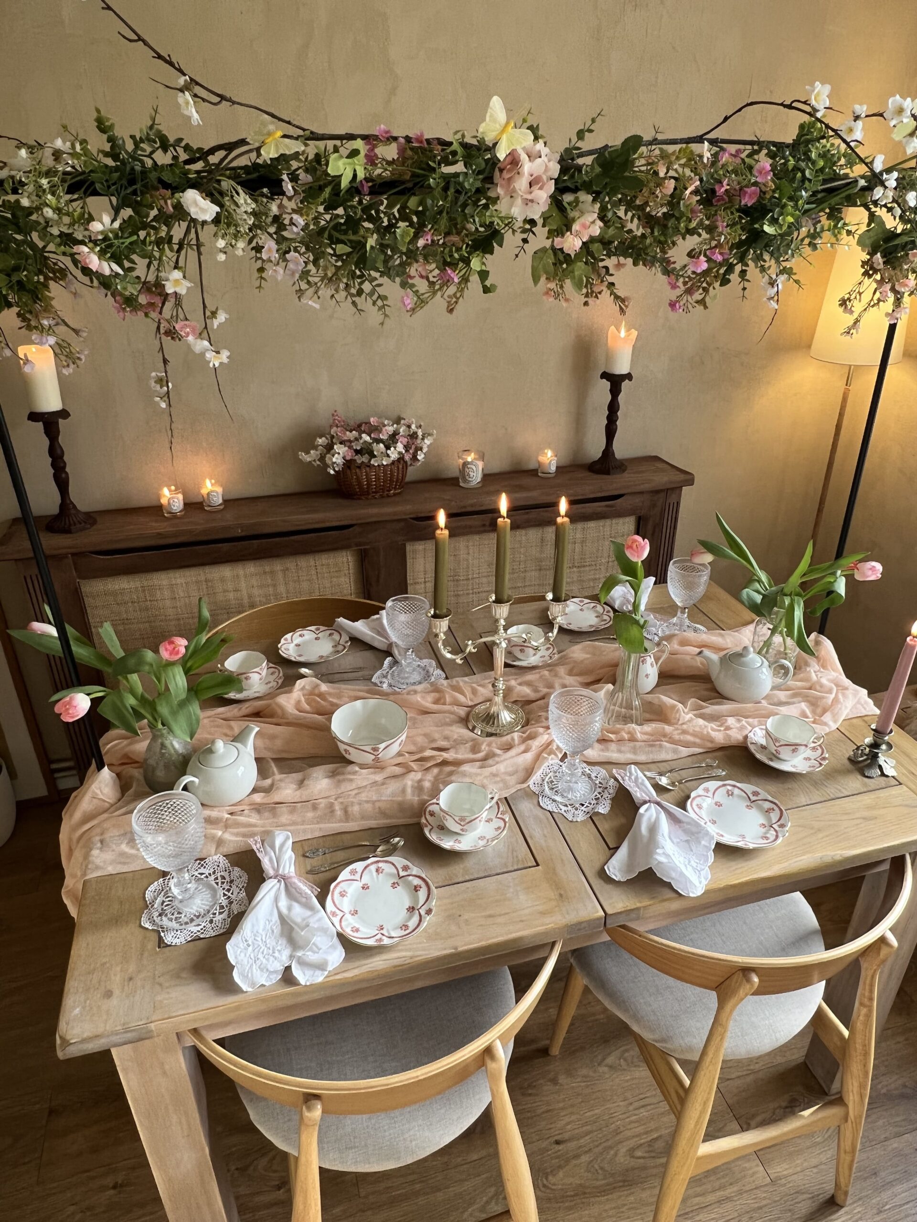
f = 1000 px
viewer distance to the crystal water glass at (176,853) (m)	1.33
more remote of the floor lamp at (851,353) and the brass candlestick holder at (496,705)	floor lamp
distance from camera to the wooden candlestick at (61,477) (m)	2.18
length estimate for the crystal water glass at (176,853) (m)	0.18
